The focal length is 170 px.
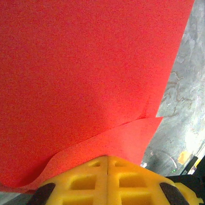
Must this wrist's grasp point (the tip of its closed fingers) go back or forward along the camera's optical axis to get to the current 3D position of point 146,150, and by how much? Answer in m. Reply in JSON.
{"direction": "forward", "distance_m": 0.046}

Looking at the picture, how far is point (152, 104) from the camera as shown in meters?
0.111

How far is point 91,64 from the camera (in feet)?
0.198

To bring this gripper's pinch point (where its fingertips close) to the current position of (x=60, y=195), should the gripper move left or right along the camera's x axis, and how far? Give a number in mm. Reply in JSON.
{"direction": "left", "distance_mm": 16}

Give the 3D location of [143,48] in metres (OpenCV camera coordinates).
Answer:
(0.020, -0.026, 0.080)

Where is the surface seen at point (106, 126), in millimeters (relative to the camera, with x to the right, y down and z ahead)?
(2, 12, 82)

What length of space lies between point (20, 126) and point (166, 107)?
11.5 cm

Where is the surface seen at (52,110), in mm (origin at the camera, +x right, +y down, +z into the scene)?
(-17, 3, 56)

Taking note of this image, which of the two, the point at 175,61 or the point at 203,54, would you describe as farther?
the point at 203,54

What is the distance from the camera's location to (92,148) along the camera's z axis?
7.9cm

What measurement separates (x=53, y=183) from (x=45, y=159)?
0.011m

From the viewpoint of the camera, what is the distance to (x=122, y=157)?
10.5cm

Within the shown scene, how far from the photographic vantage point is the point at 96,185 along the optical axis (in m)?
0.062

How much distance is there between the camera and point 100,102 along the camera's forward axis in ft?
0.236

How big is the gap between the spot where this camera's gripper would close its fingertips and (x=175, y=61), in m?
0.082

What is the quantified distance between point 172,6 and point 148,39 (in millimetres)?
24

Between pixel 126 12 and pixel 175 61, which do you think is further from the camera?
pixel 175 61

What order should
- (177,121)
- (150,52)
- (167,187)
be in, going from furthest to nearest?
(177,121), (150,52), (167,187)

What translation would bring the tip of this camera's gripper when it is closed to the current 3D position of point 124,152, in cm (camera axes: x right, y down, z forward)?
(1.1, -0.4, 1.2)

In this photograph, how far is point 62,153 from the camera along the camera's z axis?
66 millimetres

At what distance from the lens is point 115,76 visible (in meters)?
0.073

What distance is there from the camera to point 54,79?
0.170 ft

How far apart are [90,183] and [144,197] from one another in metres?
0.024

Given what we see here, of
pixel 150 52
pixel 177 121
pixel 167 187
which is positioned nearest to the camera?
pixel 167 187

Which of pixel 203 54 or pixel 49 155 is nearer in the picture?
pixel 49 155

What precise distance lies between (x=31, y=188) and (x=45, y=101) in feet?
0.113
